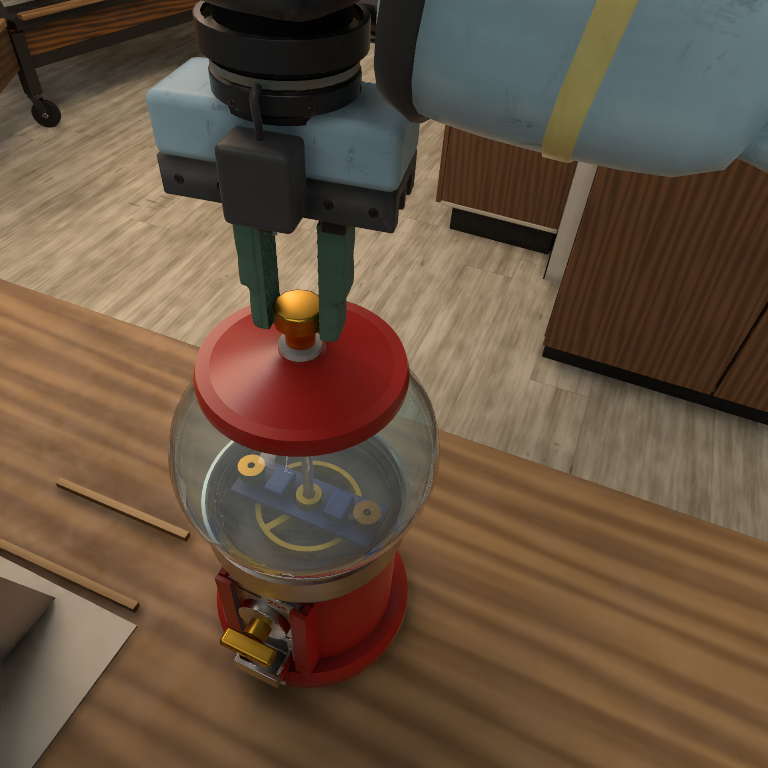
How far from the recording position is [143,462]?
0.696m

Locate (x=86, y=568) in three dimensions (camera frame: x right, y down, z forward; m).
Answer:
(-0.285, 0.177, 0.606)

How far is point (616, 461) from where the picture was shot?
1.733 metres

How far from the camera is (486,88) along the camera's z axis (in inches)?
6.98

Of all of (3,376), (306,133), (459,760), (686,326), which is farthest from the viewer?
(686,326)

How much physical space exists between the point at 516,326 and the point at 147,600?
170.8cm

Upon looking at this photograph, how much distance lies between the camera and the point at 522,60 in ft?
0.550

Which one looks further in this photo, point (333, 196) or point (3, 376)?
point (3, 376)

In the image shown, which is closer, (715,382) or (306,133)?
(306,133)

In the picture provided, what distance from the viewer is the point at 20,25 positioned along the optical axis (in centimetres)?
262.6

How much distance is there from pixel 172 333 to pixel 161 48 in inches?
101.18

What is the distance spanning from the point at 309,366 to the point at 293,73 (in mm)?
171

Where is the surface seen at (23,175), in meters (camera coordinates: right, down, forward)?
(-1.492, -0.863, 2.616)

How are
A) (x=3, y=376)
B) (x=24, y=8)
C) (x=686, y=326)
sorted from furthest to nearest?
(x=24, y=8) > (x=686, y=326) > (x=3, y=376)

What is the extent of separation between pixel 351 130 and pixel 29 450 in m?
0.610

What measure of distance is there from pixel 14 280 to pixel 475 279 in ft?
5.202

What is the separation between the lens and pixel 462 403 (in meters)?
1.853

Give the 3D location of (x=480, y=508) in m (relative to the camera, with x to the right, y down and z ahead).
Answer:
(0.104, 0.134, 0.679)

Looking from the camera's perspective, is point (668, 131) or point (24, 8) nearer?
point (668, 131)

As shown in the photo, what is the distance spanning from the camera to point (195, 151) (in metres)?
0.276

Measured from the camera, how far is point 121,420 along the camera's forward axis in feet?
2.414

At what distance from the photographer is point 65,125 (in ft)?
9.684

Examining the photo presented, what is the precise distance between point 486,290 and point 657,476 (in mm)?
875
